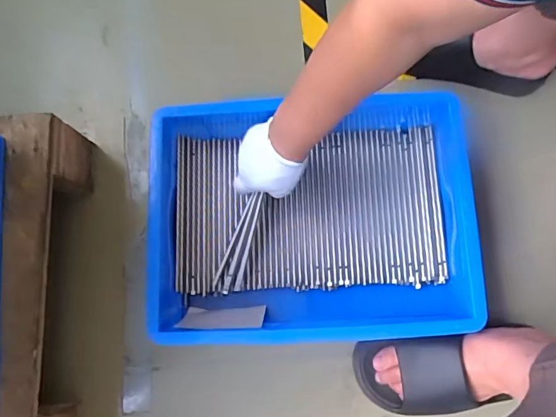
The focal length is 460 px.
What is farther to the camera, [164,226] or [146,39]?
[146,39]

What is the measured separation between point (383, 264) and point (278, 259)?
0.148m

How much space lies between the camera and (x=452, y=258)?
618 mm

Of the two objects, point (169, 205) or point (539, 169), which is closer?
point (169, 205)

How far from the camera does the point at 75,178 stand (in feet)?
2.214

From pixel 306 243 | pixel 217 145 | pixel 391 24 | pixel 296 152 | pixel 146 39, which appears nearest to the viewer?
pixel 391 24

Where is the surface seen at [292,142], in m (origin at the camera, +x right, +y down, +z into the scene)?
(0.017, -0.075, 0.526)

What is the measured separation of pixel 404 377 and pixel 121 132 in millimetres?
576

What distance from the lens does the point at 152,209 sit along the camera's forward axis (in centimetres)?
64.5

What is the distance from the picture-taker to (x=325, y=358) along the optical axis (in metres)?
0.645

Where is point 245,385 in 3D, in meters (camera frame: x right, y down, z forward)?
(-0.046, 0.253, 0.659)

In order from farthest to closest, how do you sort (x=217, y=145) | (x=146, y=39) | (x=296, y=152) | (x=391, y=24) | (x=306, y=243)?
(x=146, y=39)
(x=217, y=145)
(x=306, y=243)
(x=296, y=152)
(x=391, y=24)

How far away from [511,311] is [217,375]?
1.492 feet

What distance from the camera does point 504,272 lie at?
2.370 feet

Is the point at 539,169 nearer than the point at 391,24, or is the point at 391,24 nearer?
the point at 391,24

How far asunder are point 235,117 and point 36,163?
0.268 m

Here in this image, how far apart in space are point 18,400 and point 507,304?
67.6 centimetres

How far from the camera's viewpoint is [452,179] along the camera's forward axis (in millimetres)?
607

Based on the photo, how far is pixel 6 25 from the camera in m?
1.118

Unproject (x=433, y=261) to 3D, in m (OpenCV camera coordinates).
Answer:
(0.218, 0.074, 0.633)

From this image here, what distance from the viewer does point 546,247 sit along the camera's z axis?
2.366 ft

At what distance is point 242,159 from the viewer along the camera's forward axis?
1.949 feet

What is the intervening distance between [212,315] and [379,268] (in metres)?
0.245
